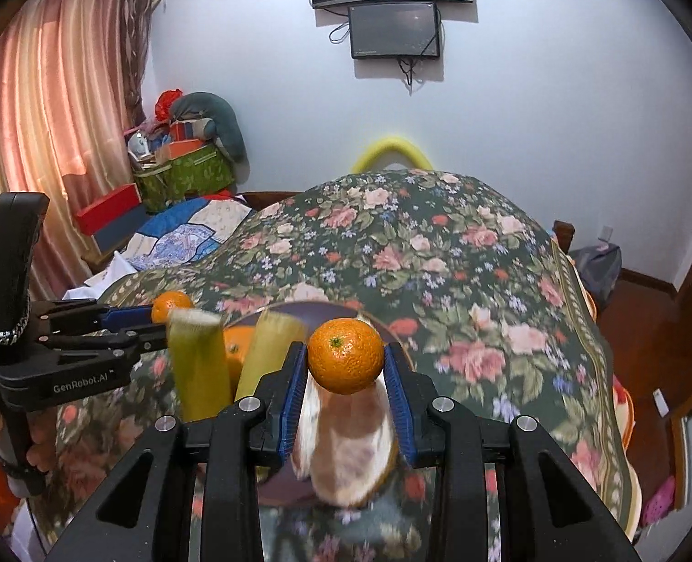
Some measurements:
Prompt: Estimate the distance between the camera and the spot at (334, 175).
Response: About 1450 mm

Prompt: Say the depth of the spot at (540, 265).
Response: About 376 mm

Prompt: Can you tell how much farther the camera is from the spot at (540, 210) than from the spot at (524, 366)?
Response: About 953 mm

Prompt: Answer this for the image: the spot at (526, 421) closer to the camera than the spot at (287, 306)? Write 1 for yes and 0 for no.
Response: 1

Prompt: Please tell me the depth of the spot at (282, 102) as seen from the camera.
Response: About 1263 mm

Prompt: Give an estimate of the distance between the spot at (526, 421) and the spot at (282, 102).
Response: About 1604 mm

